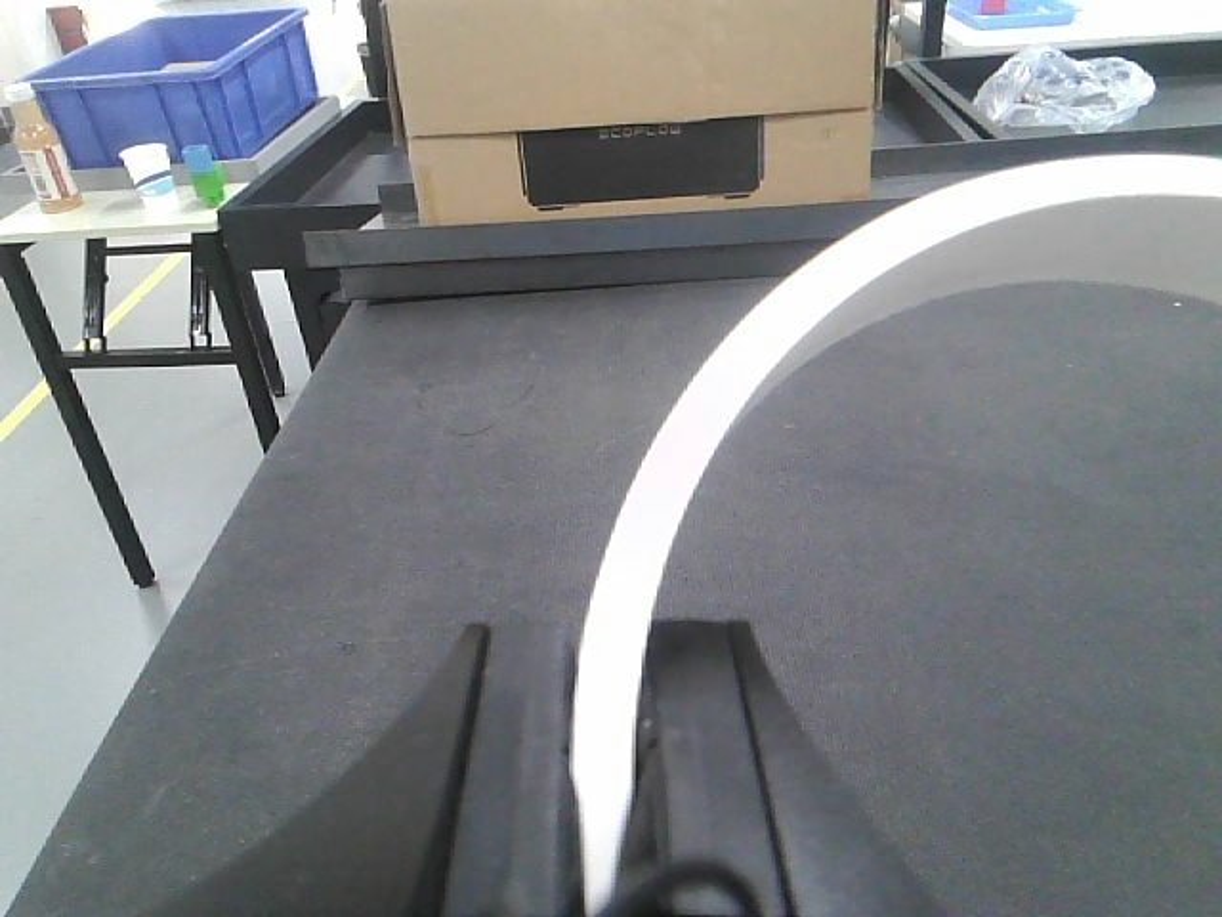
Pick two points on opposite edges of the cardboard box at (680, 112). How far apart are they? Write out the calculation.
True size ~ 46.5 cm
Edge pixels: (403, 112), (869, 112)
Apparent size = 869 - 403 = 466 px
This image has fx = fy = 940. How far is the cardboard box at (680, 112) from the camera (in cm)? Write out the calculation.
Depth = focal length * true size / apparent size = 940 * 46.5 / 466 = 93.8 cm
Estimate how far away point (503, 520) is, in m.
0.681
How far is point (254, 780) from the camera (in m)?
0.504
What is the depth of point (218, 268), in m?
1.478
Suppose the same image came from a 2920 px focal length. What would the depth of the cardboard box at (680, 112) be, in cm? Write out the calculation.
Depth = focal length * true size / apparent size = 2920 * 46.5 / 466 = 291.4 cm
